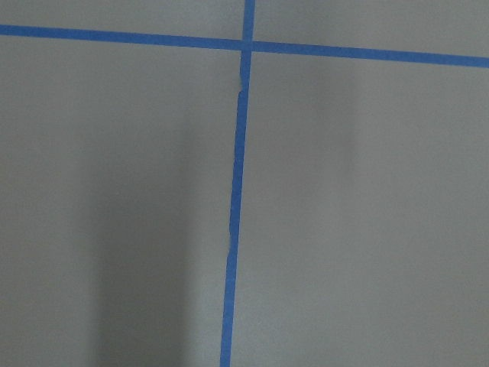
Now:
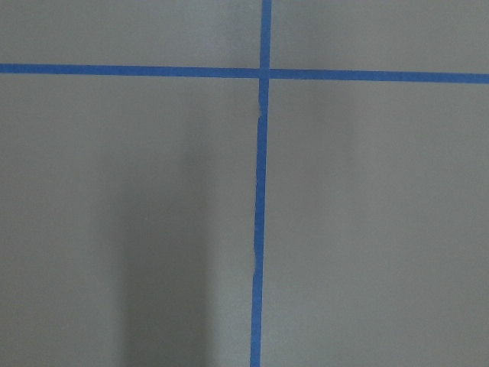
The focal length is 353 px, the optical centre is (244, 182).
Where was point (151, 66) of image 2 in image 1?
[127, 31]
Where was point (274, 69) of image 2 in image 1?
[257, 41]
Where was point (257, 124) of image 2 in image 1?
[237, 99]
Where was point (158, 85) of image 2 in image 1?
[134, 52]
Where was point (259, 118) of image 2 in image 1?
[240, 92]
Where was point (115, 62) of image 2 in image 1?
[88, 26]
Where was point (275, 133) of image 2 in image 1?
[256, 109]
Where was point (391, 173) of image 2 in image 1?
[374, 155]
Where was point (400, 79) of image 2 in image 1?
[388, 58]
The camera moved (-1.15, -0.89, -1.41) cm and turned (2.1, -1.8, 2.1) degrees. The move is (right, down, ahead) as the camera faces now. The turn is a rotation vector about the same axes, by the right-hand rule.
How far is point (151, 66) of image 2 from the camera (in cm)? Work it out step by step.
Same point in image 1: (127, 31)
Lens distortion: small
Corrected for the turn = (127, 31) rotated by (-2.1, 1.8, -2.1) degrees = (136, 52)
Disparity in x = 136 - 151 = -15 px
Pixels from centre = 136 - 244 = -108 px
Depth = (focal length · move right - pixels from centre · move ahead) / disparity = (353 · (-1.15) - (-108) · (-1.41)) / (-15) = (-405.95 - 152.28) / (-15) = -558.23 / (-15) = 37.2 cm
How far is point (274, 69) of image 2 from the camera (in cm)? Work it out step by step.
Same point in image 1: (257, 41)
Lens distortion: small
Corrected for the turn = (257, 41) rotated by (-2.1, 1.8, -2.1) degrees = (263, 55)
Disparity in y = 55 - 69 = -14 px
Pixels from centre = 55 - 182 = -127 px
Depth = (focal length · move down - pixels from centre · move ahead) / disparity = (353 · (-0.89) - (-127) · (-1.41)) / (-14) = (-314.17 - 179.07) / (-14) = -493.24 / (-14) = 35.2 cm
